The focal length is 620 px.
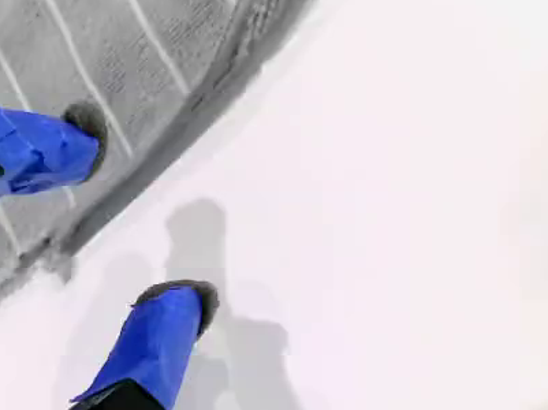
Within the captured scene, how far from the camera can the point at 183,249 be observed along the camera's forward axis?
182 millimetres

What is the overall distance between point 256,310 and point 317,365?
0.88 inches

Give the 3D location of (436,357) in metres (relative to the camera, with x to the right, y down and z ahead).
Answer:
(0.040, 0.038, 0.155)

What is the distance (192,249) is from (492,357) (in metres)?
0.09

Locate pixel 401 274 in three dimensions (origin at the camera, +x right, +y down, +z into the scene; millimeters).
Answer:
(32, 18, 159)

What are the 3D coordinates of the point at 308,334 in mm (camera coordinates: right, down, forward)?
(9, 35, 167)

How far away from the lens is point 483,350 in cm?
15.1

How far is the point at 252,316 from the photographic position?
17.3cm

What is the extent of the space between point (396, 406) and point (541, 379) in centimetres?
3.4

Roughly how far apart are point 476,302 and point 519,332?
0.01 m

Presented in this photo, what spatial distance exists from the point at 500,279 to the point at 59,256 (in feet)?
0.44

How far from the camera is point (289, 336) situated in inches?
6.63

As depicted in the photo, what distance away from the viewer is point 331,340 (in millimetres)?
164

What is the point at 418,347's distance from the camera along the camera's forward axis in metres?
0.16

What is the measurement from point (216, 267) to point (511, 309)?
3.08 inches

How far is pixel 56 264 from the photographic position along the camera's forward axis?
20.0cm

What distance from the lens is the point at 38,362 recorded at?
202 mm

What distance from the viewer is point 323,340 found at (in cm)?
16.5
